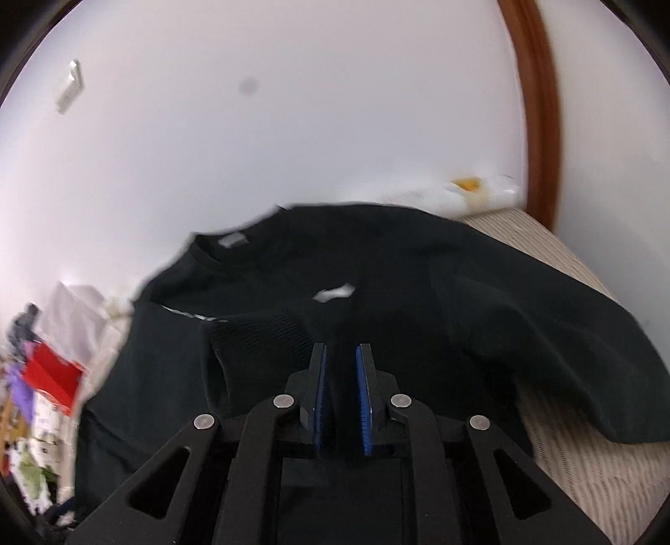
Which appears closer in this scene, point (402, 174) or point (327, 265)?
point (327, 265)

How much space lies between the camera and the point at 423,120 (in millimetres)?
364

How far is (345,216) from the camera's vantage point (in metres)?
0.37

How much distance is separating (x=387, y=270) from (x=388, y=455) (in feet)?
0.79

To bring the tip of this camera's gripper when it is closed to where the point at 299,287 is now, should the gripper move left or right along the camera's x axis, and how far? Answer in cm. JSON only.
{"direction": "left", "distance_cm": 4.8}

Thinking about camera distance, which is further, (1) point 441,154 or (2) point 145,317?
(1) point 441,154

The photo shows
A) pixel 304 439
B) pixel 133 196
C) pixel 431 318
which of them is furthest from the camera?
pixel 133 196

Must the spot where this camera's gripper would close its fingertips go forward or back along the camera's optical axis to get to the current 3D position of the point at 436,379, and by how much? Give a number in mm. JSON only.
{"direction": "forward", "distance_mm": 56}

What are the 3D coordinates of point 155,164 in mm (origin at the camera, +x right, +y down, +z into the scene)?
(-344, -228, 355)

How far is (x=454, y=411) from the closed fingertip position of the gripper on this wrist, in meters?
0.11

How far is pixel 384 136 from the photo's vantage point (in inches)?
14.95

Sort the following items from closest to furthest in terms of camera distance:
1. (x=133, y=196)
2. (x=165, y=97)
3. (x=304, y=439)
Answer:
(x=304, y=439), (x=165, y=97), (x=133, y=196)

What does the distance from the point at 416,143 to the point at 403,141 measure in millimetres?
25

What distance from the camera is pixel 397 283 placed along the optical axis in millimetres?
275

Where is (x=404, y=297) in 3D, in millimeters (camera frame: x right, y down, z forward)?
(69, 12, 259)

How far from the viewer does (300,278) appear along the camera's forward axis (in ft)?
1.07

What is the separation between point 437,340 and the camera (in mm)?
212

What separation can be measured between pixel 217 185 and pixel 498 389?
0.49 metres

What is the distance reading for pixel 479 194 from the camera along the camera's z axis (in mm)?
389

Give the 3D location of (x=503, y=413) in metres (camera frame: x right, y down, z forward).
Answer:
(0.131, 0.101, 0.153)

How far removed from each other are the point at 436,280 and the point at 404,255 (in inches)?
2.36

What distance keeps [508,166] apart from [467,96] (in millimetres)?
175

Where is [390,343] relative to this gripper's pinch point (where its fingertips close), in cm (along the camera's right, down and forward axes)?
(4.6, 1.5, 9.2)

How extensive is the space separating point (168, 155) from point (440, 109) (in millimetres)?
500

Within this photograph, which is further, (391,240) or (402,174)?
(402,174)

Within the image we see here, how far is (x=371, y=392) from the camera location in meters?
0.09

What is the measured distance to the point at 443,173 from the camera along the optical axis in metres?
0.42
